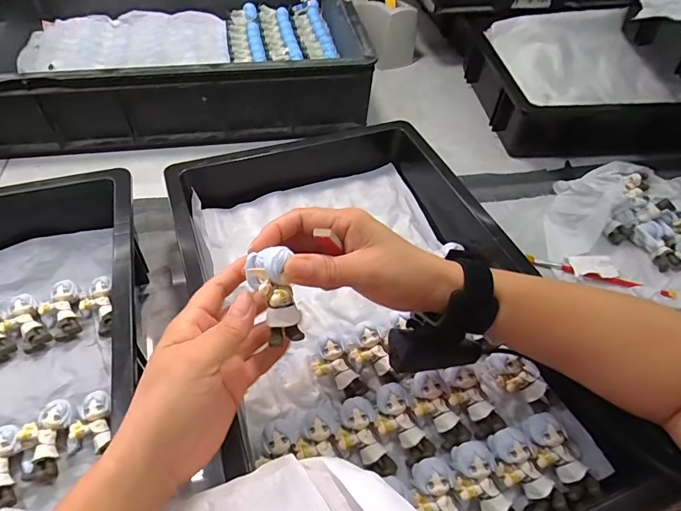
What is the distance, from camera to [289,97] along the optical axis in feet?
1.964

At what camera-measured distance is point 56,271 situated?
0.437m

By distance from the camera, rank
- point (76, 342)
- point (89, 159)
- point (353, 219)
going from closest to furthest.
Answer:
point (353, 219), point (76, 342), point (89, 159)

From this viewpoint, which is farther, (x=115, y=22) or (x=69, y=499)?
(x=115, y=22)

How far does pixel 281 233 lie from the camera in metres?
0.274

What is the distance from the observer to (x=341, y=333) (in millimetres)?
412

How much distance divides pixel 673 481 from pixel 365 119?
0.534 metres

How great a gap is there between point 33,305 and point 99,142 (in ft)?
0.939

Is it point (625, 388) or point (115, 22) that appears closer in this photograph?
point (625, 388)

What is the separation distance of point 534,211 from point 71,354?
0.561 m

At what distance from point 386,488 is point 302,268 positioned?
0.127 m

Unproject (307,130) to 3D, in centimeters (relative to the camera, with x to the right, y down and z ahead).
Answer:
(-5.3, -19.5, 64.0)

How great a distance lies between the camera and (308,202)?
512 millimetres

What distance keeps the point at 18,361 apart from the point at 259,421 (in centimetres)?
24.4

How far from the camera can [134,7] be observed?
2.458ft

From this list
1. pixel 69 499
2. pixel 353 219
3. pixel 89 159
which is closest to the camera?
pixel 69 499

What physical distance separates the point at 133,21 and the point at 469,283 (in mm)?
792

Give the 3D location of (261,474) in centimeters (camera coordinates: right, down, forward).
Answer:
(-4.2, 11.7, 21.8)

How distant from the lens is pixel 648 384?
0.296 metres

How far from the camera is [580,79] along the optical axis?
2.222 ft

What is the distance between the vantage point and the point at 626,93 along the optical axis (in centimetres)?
64.4

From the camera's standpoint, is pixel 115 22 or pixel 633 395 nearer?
pixel 633 395

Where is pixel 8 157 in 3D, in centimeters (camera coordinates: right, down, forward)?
(-47.3, -13.9, 55.9)
